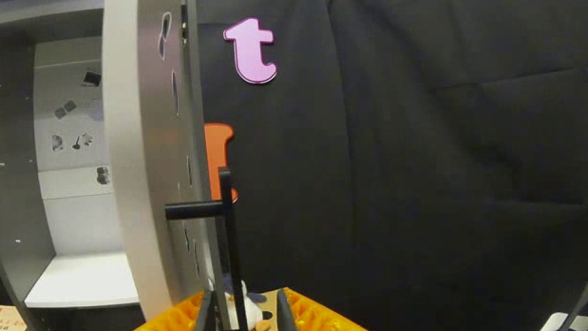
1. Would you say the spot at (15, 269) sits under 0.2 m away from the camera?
no
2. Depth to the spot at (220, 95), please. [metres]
0.982
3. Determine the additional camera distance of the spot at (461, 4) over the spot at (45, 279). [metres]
0.301
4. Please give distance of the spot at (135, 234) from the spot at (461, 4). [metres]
1.021
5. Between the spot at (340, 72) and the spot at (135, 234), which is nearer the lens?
spot at (135, 234)
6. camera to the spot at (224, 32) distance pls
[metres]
0.970
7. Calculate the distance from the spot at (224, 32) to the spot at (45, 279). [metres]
0.991
